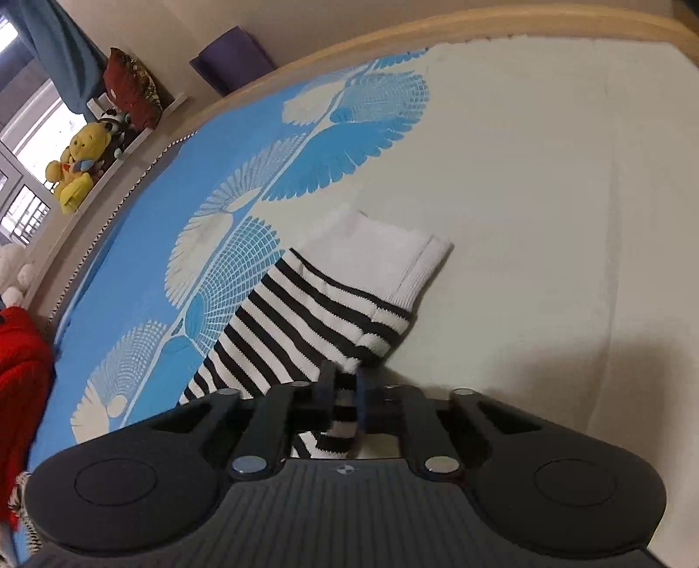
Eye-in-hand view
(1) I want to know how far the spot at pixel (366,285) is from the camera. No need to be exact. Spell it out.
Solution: twenty-one centimetres
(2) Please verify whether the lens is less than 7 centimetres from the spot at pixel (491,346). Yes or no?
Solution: no
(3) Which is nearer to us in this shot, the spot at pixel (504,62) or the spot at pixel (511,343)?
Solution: the spot at pixel (511,343)
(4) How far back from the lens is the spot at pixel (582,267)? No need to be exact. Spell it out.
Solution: sixteen centimetres
